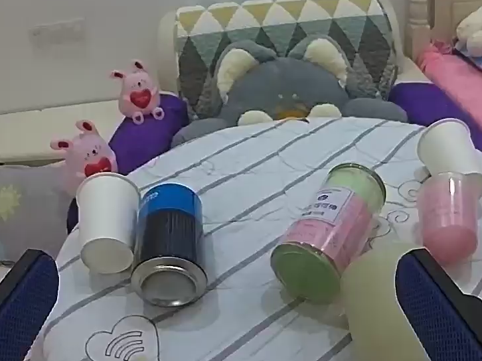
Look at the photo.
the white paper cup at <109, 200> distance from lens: 40.2 cm
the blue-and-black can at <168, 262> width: 5.6 cm
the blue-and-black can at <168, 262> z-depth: 32.1 cm
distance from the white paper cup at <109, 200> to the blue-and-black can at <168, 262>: 11.5 cm
